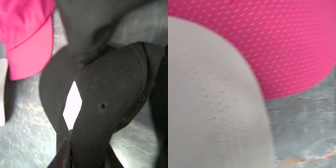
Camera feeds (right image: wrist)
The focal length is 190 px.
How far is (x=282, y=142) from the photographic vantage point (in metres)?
0.17

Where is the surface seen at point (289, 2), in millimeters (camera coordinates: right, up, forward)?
(28, 56, 146)

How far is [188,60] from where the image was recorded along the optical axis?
117 mm

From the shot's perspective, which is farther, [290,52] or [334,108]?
[334,108]

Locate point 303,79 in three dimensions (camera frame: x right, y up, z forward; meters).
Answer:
(0.042, 0.003, 0.159)

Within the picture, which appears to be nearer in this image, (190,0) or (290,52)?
(190,0)

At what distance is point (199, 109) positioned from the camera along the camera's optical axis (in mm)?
114

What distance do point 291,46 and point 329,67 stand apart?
0.05 meters

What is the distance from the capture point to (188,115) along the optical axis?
0.369 ft

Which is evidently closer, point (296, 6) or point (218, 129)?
point (218, 129)

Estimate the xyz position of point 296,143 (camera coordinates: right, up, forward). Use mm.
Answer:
(40, -50, 172)

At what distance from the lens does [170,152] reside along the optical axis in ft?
0.36

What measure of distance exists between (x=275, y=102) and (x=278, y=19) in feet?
0.20

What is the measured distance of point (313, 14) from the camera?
0.523 ft

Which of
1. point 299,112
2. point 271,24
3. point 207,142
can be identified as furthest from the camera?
point 299,112

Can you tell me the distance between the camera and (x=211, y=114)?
4.53 inches

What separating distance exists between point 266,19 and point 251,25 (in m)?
0.01

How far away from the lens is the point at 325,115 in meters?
0.19

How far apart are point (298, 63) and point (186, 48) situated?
0.08 meters

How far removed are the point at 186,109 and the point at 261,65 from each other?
0.06 metres

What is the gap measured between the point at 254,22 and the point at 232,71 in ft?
0.13

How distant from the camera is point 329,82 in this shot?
191 mm

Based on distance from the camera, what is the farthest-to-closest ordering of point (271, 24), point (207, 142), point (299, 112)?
1. point (299, 112)
2. point (271, 24)
3. point (207, 142)
